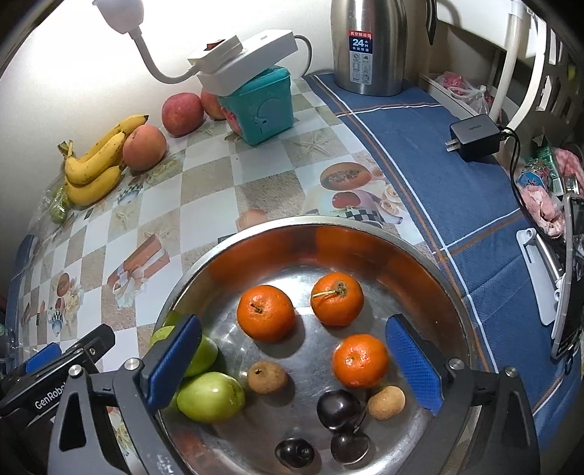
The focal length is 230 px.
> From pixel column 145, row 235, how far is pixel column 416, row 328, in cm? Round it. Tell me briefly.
About 29 centimeters, straight-line.
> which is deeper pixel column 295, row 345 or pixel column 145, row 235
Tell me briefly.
Pixel column 145, row 235.
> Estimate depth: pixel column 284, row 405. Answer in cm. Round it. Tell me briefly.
Depth: 13 centimeters.
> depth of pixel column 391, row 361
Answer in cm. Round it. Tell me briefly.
14 centimeters or so.
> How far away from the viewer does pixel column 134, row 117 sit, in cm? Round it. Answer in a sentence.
Pixel column 134, row 117 sits about 28 centimeters away.
